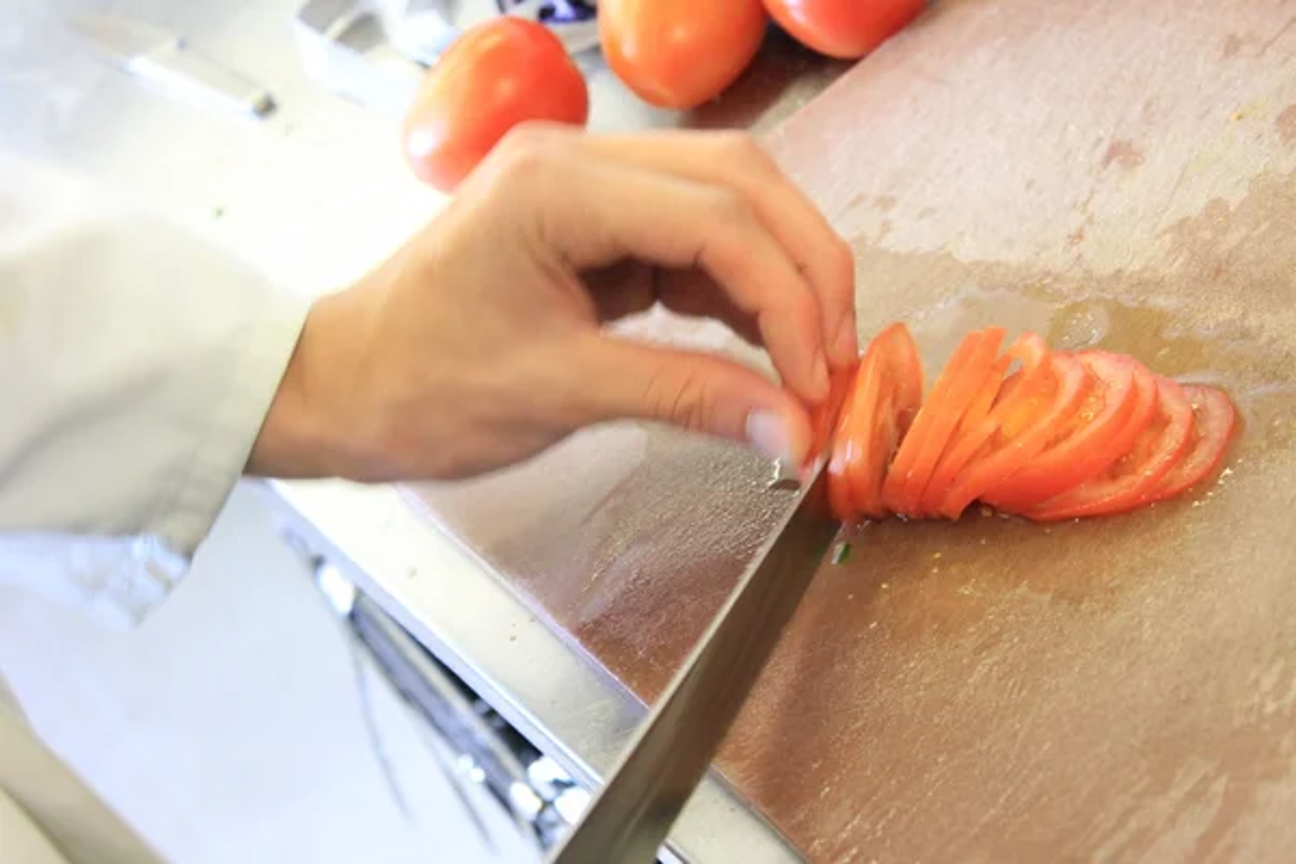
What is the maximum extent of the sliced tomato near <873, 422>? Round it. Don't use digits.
five centimetres
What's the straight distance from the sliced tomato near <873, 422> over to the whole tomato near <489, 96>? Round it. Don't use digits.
eighteen centimetres
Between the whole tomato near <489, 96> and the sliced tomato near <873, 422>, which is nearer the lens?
the sliced tomato
